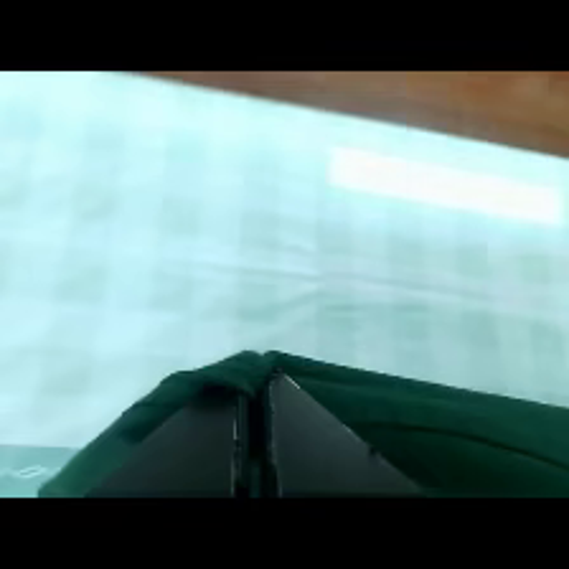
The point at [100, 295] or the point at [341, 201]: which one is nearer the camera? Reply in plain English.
The point at [100, 295], I think.
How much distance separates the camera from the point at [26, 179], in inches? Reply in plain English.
21.1 in.
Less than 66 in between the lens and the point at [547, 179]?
yes
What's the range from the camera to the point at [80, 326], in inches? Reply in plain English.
About 19.9 in from the camera.
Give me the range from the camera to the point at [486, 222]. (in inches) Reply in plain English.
Close to 25.7 in.
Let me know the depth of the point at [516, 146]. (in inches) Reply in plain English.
Close to 27.7 in.
